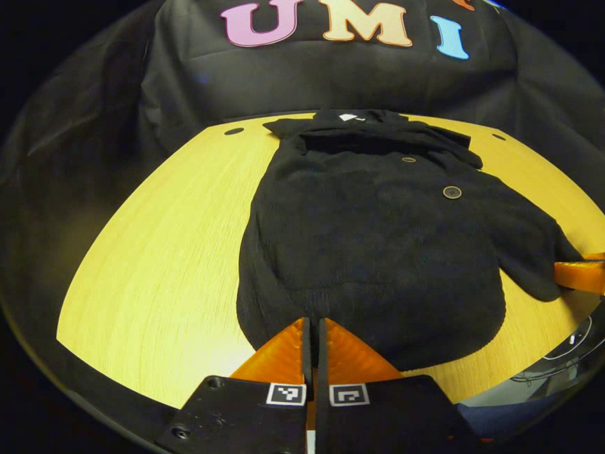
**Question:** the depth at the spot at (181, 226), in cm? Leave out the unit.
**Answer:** 21.9

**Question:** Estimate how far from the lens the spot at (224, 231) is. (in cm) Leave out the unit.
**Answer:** 20.6

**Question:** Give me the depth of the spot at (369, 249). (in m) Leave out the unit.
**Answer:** 0.159

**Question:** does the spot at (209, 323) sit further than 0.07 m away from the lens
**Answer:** yes

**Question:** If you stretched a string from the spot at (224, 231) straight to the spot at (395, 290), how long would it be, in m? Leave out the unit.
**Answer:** 0.162

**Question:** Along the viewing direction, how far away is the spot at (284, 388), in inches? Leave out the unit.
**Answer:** 2.5

